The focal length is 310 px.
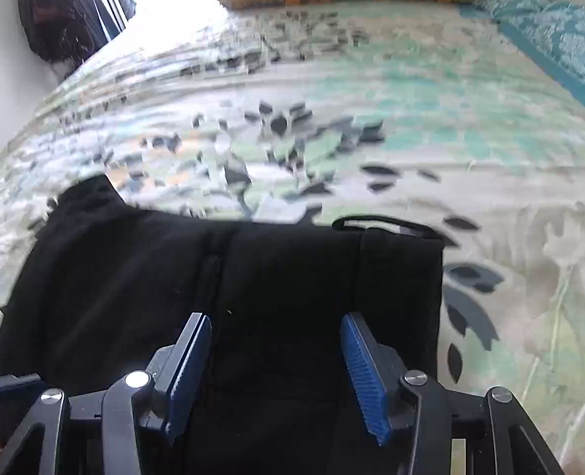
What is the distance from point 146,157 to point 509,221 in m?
0.381

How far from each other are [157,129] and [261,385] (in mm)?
364

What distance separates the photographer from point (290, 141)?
11.97 inches

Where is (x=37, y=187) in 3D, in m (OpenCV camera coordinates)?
(-0.393, -0.080, 0.347)

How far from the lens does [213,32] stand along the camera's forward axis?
2.207 feet

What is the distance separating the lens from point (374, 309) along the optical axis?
0.404 feet

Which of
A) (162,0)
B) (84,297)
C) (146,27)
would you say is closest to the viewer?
(84,297)

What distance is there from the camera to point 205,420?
111 mm

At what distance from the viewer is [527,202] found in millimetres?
208

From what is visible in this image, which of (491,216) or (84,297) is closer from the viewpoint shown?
(84,297)

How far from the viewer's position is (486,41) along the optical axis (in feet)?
1.535

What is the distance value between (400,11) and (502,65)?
0.393m

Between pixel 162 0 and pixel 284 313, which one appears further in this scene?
pixel 162 0

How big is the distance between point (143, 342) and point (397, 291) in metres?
0.125

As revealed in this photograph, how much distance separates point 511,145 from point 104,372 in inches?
15.92

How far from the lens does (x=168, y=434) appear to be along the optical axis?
5.9 centimetres

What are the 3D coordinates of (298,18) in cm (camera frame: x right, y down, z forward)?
(2.5, -58.1, 65.7)

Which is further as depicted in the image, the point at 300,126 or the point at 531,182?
the point at 300,126

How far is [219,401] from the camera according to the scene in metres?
0.116

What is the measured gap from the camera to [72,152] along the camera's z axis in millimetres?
385

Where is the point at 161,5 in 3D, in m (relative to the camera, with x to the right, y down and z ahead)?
(-1.328, -2.462, 2.306)

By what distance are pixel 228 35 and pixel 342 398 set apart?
77.5 centimetres

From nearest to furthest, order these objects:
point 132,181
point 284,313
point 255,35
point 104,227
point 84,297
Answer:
1. point 284,313
2. point 84,297
3. point 104,227
4. point 132,181
5. point 255,35
